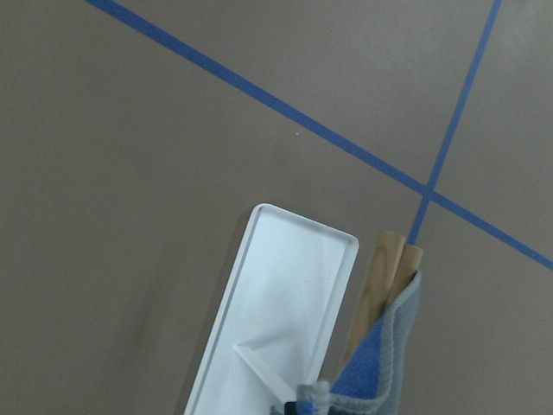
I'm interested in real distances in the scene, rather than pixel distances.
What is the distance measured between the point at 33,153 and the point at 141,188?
72 millimetres

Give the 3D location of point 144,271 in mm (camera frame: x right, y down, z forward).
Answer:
(-99, 46, 301)

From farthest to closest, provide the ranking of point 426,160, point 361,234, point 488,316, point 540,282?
point 540,282 → point 488,316 → point 426,160 → point 361,234

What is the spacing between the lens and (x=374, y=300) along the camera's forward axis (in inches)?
8.80

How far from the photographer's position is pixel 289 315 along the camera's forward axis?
34.8 cm

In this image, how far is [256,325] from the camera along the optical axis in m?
0.336

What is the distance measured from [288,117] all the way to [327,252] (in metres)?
0.123

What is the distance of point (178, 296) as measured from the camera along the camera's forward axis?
0.312 m

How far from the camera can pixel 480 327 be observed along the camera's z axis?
456 millimetres

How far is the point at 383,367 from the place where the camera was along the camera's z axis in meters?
0.181

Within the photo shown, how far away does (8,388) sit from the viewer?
0.269m

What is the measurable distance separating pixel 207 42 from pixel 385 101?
0.565 ft

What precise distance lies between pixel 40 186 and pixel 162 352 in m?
0.149

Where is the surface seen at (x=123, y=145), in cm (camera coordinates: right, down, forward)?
(-11.0, -4.6, 28.8)

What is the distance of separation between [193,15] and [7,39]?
124 millimetres

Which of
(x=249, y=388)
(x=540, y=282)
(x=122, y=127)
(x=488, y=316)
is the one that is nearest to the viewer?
(x=122, y=127)

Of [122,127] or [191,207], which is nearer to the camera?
[122,127]

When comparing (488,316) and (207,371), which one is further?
(488,316)

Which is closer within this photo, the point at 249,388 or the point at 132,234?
the point at 132,234

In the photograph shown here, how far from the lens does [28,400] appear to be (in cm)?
27.5

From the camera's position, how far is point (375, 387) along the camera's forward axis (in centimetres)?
17.1

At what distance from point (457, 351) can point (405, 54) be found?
1.047ft

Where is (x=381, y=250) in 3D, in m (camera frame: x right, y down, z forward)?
(0.059, 0.023, 0.227)
